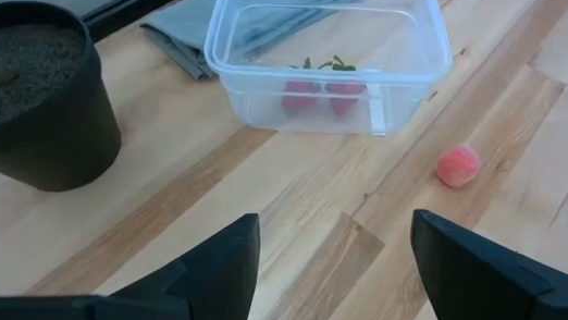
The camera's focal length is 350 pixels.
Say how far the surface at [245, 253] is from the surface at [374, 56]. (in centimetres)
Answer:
~32.6 centimetres.
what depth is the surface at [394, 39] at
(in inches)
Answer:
~15.0 inches.
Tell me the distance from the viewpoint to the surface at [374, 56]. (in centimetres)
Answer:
~36.6 centimetres.
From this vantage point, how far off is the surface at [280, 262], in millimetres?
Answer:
~252 millimetres.
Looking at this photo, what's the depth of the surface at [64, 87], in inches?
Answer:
~8.7 inches.
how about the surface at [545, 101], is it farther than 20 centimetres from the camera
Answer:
Yes.
